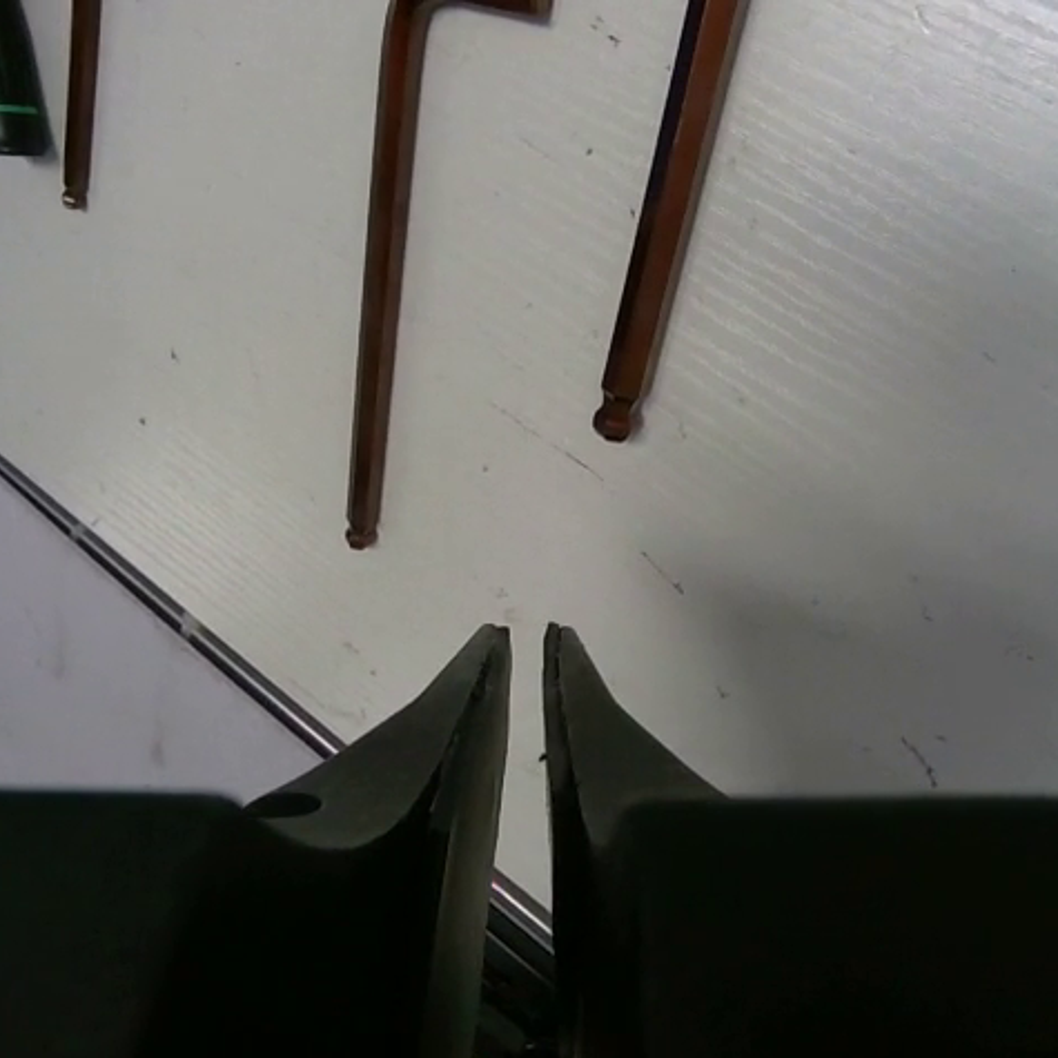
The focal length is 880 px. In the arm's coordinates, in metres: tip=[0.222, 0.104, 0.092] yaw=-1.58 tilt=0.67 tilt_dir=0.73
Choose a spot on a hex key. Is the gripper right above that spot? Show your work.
Hex key: pixel (640, 317)
Spot straight below the gripper: (696, 496)
Offset right in the picture: about -0.012 m
Offset up in the picture: about 0.044 m
Picture right, in the arm's axes = (cos(yaw), sin(yaw)) = (cos(-1.58), sin(-1.58)) = (-0.009, -1.000)
Picture up, in the arm's axes = (-sin(yaw), cos(yaw)) = (1.000, -0.009)
Move = offset right * picture right + offset up * picture up = -0.012 * (-0.009, -1.000) + 0.044 * (1.000, -0.009) = (0.044, 0.012) m
Goal = tip + move = (0.222, 0.104) + (0.044, 0.012) = (0.266, 0.116) m
Distance to move = sqrt(0.044^2 + 0.012^2) = 0.046 m
Lined up (within 0.02 m)? 0.046 >= 0.02, so no
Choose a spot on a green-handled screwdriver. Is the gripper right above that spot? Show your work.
Green-handled screwdriver: pixel (21, 132)
Spot straight below the gripper: (696, 496)
Offset right in the picture: about -0.219 m
Offset up in the picture: about 0.085 m
Picture right, in the arm's axes = (cos(yaw), sin(yaw)) = (cos(-1.58), sin(-1.58)) = (-0.009, -1.000)
Picture up, in the arm's axes = (-sin(yaw), cos(yaw)) = (1.000, -0.009)
Move = offset right * picture right + offset up * picture up = -0.219 * (-0.009, -1.000) + 0.085 * (1.000, -0.009) = (0.087, 0.218) m
Goal = tip + move = (0.222, 0.104) + (0.087, 0.218) = (0.309, 0.322) m
Distance to move = sqrt(0.087^2 + 0.218^2) = 0.235 m
Lined up (within 0.02 m)? 0.235 >= 0.02, so no
